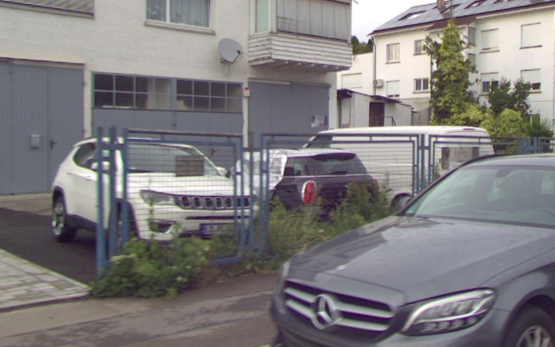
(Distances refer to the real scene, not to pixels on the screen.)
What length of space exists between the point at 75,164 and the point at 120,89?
8.98 m

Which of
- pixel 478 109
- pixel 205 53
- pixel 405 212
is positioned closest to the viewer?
pixel 405 212

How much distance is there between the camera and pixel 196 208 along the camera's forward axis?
7.35 meters

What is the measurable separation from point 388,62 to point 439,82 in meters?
10.6

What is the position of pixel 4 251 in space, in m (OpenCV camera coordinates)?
(-3.53, 0.98, 8.29)

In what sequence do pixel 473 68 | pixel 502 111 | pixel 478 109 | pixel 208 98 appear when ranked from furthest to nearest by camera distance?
1. pixel 473 68
2. pixel 478 109
3. pixel 502 111
4. pixel 208 98

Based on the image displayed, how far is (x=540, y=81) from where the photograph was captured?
40.2m

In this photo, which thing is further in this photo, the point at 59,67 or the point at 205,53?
the point at 205,53

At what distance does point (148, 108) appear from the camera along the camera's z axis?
61.4ft

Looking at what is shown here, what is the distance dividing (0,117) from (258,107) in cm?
818

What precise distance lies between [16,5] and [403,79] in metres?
33.2

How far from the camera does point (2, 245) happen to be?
8910 millimetres

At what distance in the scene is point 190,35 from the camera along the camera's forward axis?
1944cm

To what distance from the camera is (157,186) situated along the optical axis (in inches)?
290

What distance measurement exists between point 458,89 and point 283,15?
1895 cm

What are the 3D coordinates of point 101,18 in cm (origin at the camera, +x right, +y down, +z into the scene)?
(-501, -428, 1766)

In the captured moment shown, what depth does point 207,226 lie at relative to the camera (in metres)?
7.09

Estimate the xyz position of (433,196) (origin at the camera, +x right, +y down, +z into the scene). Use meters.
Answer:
(1.33, 0.18, 5.09)

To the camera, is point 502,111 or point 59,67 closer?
point 59,67

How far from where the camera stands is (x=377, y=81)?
46824 mm

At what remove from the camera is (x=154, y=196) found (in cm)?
732

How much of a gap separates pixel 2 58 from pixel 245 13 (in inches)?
310

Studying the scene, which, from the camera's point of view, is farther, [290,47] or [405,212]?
[290,47]
